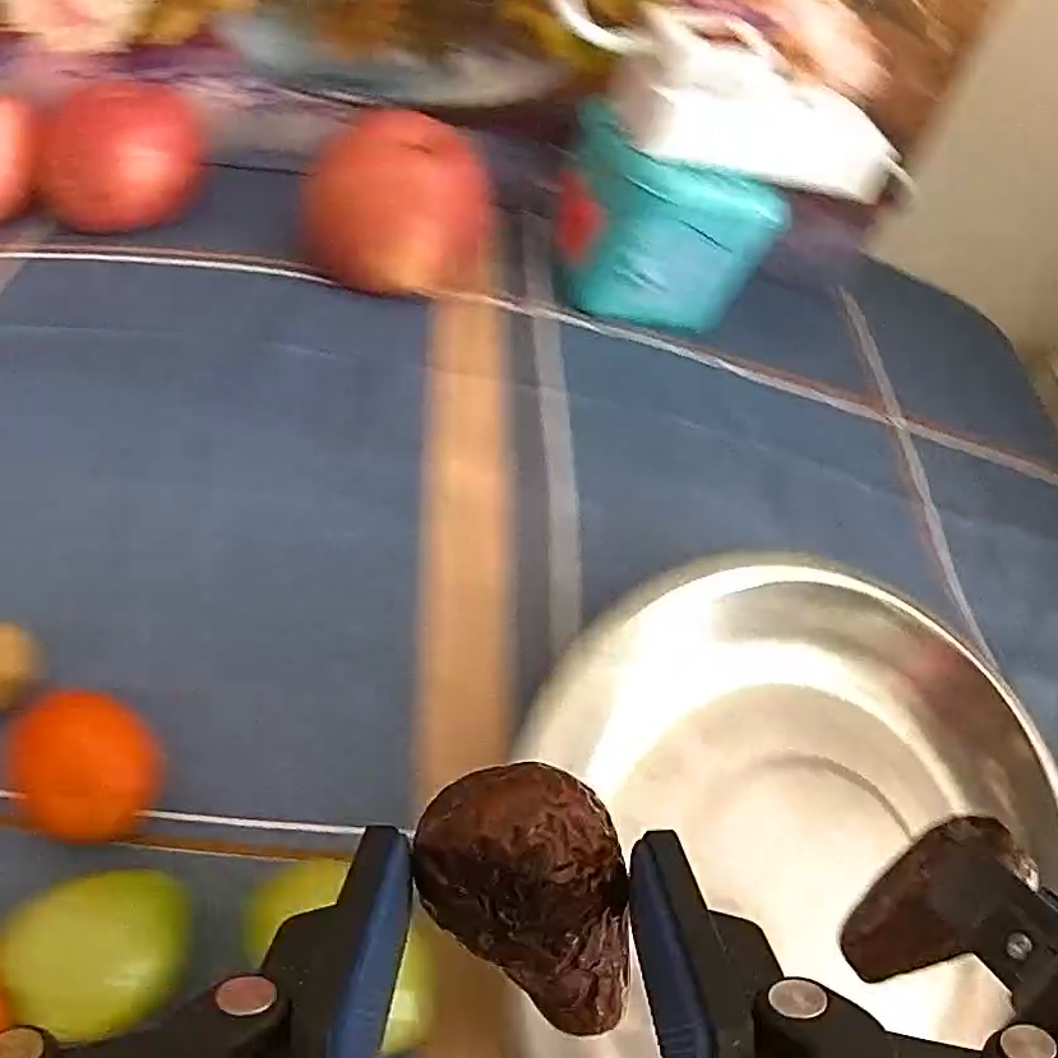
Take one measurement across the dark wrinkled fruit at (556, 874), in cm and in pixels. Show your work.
True size ≈ 3.0 cm
Endpoints: (482, 960), (610, 814)
Size in the image = √((610 - 482)² + (960 - 814)²) = 194 px
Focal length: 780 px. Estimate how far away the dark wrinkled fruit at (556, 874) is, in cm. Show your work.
Distance = focal length · true size / size in the image = 780 · 3.0 / 194 = 12.1 cm
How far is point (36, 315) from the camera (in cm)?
24.2
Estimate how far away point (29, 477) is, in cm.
21.6
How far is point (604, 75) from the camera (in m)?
0.294
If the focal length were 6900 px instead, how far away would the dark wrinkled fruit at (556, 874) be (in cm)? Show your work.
Distance = focal length · true size / size in the image = 6900 · 3.0 / 194 = 106.7 cm
